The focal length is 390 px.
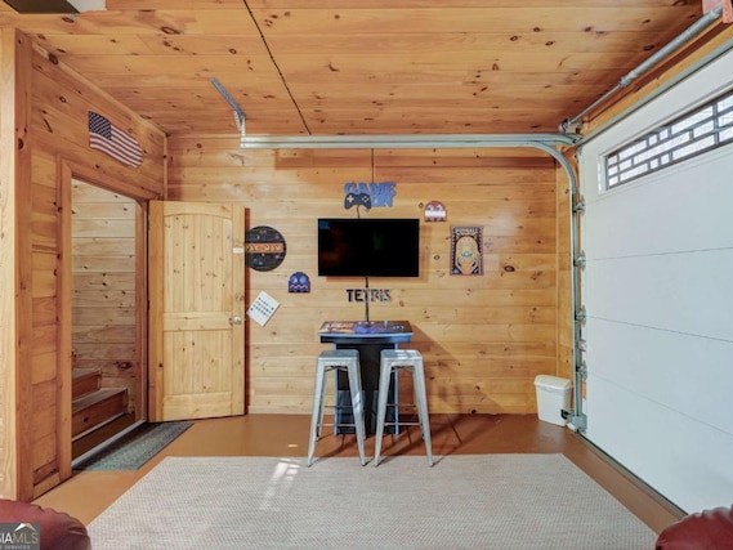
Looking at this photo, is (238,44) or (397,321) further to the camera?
(397,321)

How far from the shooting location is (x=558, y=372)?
151 inches

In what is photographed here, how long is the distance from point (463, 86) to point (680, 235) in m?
1.70

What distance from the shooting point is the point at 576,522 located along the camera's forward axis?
2.18m

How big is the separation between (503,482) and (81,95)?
3965mm

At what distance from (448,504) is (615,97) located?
10.1ft

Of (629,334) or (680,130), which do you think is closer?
(680,130)

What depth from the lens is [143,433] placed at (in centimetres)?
347

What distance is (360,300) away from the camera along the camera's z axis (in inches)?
155

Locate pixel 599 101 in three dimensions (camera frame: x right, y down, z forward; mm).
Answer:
(1730, -1290, 2913)

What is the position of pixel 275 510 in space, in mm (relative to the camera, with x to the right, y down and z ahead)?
(-533, 1375, 2307)

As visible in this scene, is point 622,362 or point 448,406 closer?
point 622,362

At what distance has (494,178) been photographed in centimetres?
394

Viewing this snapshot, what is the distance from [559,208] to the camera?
3.87 m

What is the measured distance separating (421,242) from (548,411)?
197 cm

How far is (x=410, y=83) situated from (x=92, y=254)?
3.58 m

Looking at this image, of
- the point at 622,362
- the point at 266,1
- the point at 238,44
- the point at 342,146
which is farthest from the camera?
the point at 342,146

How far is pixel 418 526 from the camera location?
2158 millimetres

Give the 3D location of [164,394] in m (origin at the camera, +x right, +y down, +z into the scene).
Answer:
(-1.90, 1.12, 3.72)

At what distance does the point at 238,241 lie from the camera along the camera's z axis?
151 inches

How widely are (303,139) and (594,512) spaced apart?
136 inches

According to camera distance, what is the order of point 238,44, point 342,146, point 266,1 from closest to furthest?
point 266,1 < point 238,44 < point 342,146

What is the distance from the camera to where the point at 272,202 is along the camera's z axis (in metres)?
3.96
